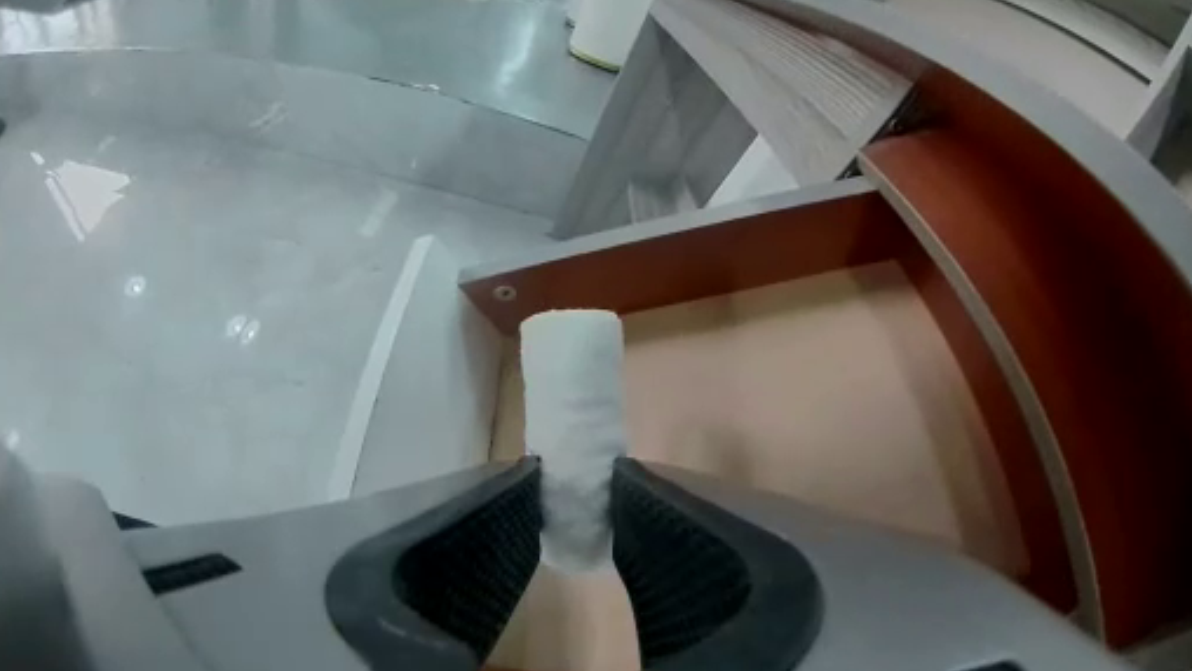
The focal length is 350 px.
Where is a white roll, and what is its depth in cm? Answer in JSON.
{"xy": [573, 388], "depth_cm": 10.9}
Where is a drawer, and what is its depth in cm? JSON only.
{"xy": [852, 388], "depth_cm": 13.4}
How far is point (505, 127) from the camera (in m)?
0.842
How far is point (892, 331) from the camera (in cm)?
14.0
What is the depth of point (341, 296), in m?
0.652
